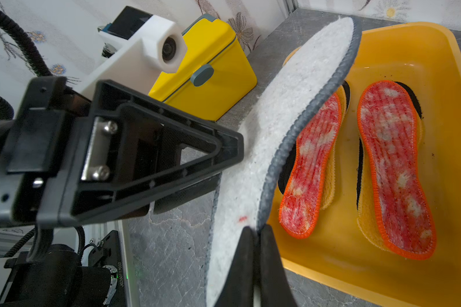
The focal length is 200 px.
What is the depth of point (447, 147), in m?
0.248
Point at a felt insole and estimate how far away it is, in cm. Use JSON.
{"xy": [387, 116], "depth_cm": 28.2}
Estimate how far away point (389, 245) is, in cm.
21.0
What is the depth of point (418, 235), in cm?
20.6
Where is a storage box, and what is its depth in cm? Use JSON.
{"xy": [214, 78], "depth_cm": 41.6}
